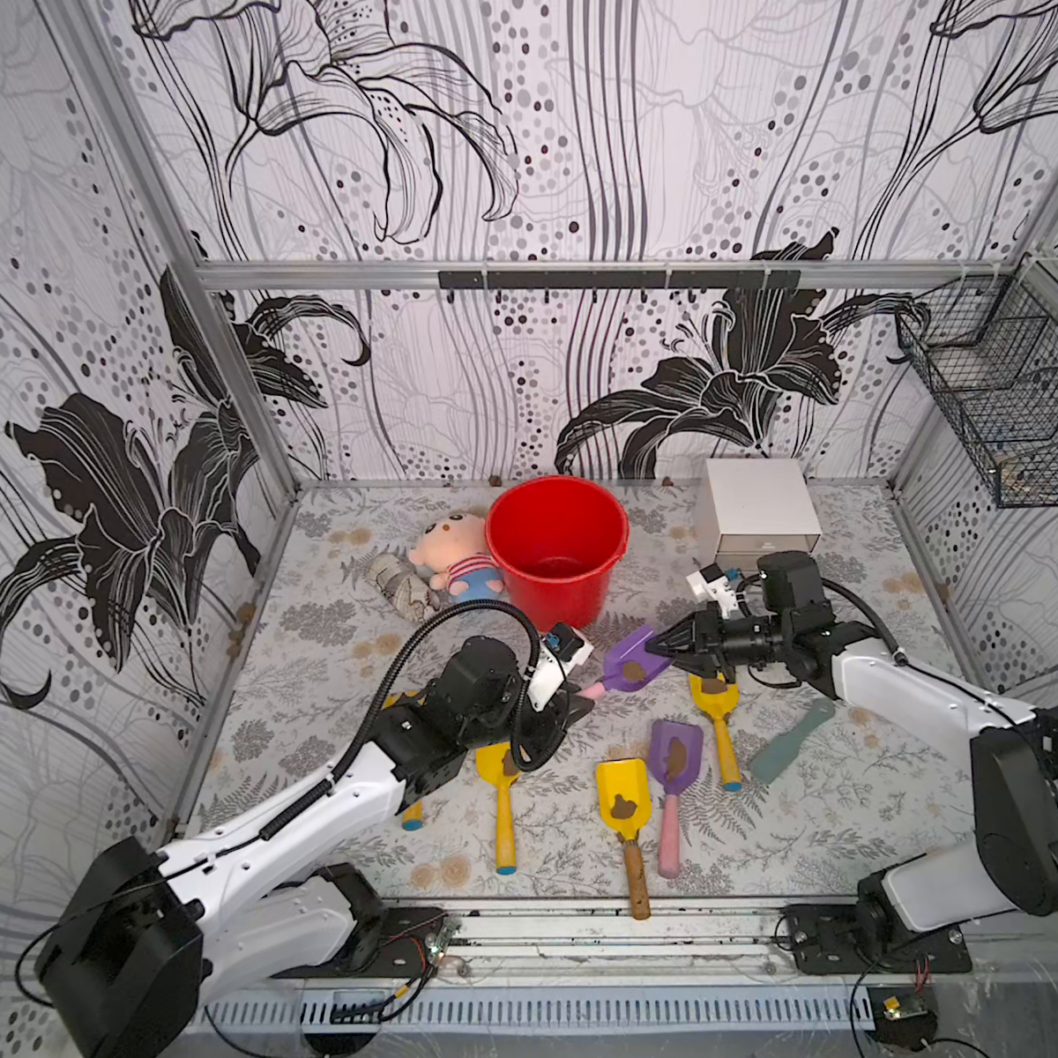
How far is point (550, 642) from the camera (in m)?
0.669
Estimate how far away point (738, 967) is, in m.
0.741
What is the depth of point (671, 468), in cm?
125.1
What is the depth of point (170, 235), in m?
0.867
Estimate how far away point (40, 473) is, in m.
0.679
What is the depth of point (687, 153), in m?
0.830
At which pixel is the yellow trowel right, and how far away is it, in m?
(718, 706), 0.941 m
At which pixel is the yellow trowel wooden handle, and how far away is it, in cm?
(623, 787), 85.9 cm
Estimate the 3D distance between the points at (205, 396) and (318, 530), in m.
0.287
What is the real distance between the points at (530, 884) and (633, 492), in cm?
68.9
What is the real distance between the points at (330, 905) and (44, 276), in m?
0.714
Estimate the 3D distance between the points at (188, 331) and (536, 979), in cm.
98.8
